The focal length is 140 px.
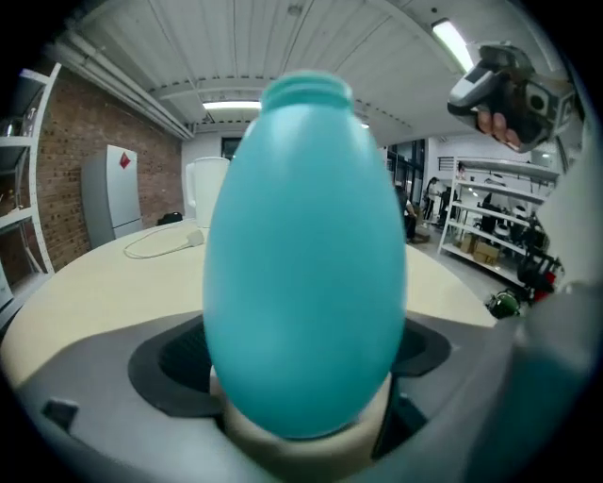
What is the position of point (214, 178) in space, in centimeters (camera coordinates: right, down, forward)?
(-29.0, -21.2, 41.4)

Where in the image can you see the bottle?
(306, 264)

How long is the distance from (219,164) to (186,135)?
14.374 ft

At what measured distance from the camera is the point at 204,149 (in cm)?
332.2

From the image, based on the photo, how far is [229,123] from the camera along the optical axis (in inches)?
125.61

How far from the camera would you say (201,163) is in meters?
0.392

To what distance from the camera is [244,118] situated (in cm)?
306.2

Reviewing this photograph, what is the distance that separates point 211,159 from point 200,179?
7.9 centimetres

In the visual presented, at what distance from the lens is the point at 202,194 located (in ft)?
1.391

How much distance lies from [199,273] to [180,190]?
15.474ft

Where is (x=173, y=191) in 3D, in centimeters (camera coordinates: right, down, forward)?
(-332.3, -133.5, 289.2)

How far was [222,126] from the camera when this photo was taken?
317.5 centimetres

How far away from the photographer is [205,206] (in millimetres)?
434

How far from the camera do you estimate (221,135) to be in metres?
3.395
